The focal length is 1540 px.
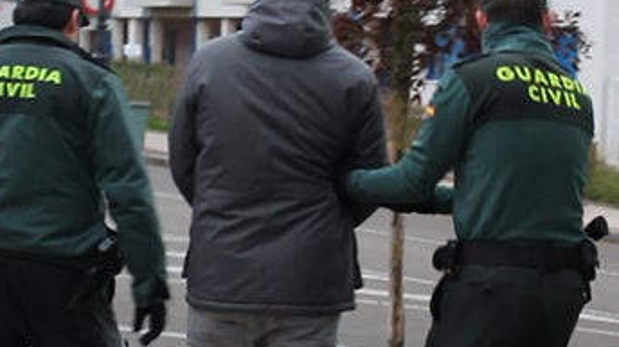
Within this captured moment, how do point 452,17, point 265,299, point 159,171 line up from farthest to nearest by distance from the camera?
point 159,171 → point 452,17 → point 265,299

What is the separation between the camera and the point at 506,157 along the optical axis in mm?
4763

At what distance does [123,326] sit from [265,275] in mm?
6610

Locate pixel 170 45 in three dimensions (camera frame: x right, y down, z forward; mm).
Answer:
(-5048, -4625, 55726)

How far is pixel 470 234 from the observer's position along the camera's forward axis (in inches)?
189

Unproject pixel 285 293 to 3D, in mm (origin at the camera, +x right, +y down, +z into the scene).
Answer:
(-75, 371, 4746)

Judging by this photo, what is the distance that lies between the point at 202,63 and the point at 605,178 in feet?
68.1

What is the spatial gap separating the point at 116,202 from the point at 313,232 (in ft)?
2.11

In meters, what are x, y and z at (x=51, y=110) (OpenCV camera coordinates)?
(-0.82, -0.20, 4.88)

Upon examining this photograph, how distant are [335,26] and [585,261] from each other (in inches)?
141

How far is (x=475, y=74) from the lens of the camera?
485 centimetres

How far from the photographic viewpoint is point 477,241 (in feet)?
15.6

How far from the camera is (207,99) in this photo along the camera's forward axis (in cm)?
489

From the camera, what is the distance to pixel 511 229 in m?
4.75

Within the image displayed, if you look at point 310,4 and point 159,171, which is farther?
point 159,171

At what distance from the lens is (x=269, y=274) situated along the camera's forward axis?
4753 millimetres

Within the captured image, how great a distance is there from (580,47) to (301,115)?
3.85 metres

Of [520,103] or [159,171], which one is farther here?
[159,171]

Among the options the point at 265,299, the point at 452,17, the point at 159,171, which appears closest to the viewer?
the point at 265,299

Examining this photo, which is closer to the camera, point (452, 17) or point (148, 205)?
point (148, 205)

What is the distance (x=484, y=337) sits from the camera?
471 cm

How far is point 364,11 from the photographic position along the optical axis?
8156 mm

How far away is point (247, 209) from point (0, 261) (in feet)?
2.63
